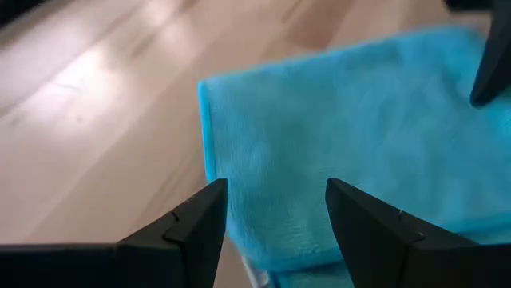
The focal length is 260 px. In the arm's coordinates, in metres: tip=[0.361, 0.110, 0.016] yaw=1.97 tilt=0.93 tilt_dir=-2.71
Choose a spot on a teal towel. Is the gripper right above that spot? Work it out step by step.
Teal towel: pixel (359, 152)
Spot straight below the gripper: (279, 216)
Gap right in the picture ≈ 0.049 m
Gap up in the picture ≈ 0.036 m
Picture right, in the arm's axes = (cos(yaw), sin(yaw)) = (cos(1.97), sin(1.97)) = (-0.389, 0.921)
Picture up, in the arm's axes = (-sin(yaw), cos(yaw)) = (-0.921, -0.389)
Move = gap right · picture right + gap up · picture up = 0.049 · (-0.389, 0.921) + 0.036 · (-0.921, -0.389) = (-0.052, 0.031) m
Target = tip + move = (0.361, 0.110) + (-0.052, 0.031) = (0.309, 0.141) m
Length of the move = √((-0.052)² + 0.031²) = 0.061 m
Lined up (within 0.02 m)? 0.061 ≥ 0.02, so no
